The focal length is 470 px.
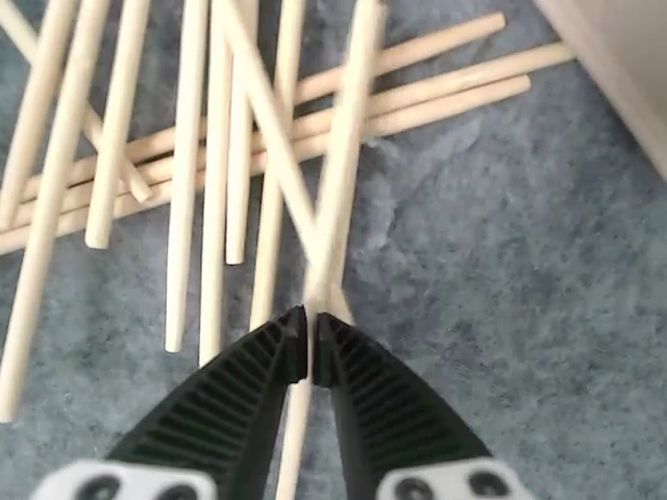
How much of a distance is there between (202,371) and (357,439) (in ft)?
0.12

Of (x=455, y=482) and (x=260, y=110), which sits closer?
(x=455, y=482)

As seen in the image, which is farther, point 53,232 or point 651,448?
point 651,448

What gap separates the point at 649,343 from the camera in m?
0.15

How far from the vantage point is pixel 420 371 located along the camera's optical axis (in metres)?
0.15

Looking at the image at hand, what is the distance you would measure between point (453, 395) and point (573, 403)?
0.128 feet

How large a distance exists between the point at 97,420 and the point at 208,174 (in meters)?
0.08

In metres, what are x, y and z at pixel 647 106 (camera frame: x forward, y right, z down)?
(0.128, 0.082, -0.039)

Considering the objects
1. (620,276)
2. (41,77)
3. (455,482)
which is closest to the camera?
(455,482)

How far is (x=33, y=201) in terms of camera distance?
12.7 cm

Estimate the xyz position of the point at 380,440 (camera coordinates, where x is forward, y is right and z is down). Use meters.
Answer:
(0.087, 0.007, 0.035)

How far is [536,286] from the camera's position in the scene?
0.14 meters

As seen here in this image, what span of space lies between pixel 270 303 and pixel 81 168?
63 mm

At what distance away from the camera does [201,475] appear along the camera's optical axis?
0.08m

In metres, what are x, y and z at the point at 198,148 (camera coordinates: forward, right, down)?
(0.129, -0.040, -0.028)

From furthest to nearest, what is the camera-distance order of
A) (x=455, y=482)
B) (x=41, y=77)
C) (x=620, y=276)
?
(x=620, y=276)
(x=41, y=77)
(x=455, y=482)

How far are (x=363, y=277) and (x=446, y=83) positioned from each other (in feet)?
0.19

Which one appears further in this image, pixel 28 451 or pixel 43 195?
pixel 28 451

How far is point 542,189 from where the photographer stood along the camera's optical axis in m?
0.14

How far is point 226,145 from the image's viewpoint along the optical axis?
127 mm

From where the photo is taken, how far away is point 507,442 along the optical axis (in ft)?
0.50

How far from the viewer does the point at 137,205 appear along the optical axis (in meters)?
0.13

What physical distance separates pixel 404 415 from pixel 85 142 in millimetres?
109
